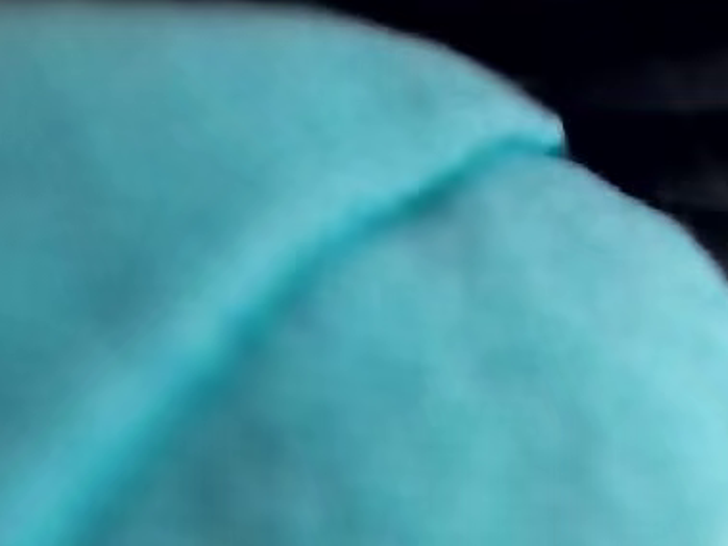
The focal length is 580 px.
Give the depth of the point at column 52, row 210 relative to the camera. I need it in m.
0.07 m

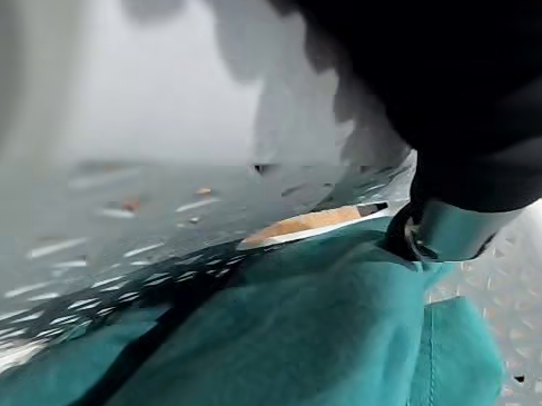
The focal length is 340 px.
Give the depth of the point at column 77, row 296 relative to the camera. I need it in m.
0.09 m

